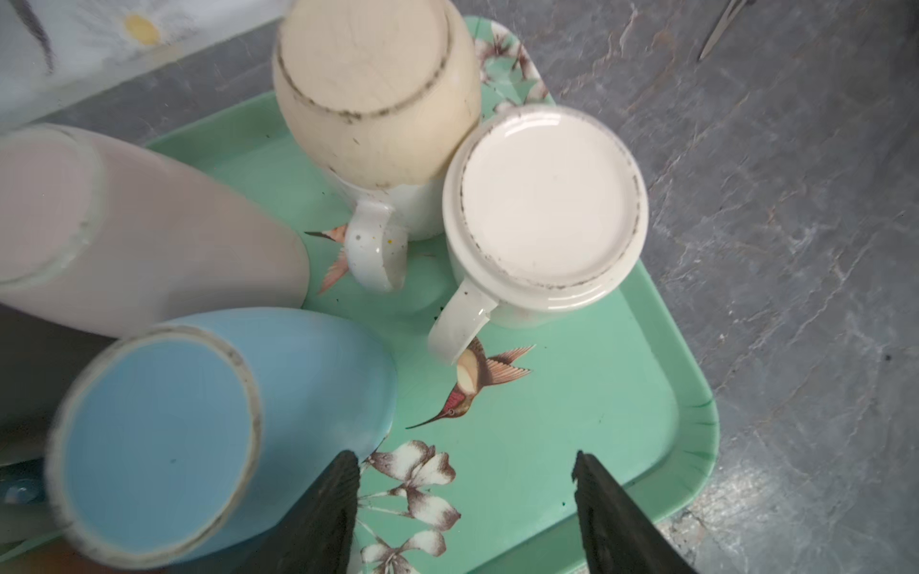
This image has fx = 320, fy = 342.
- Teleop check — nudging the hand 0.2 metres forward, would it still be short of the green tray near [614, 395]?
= No.
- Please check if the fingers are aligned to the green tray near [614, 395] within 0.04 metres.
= No.
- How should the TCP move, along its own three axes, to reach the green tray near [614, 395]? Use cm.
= right: 9, then down: 5, then forward: 8
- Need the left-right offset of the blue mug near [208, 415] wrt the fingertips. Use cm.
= left: 7
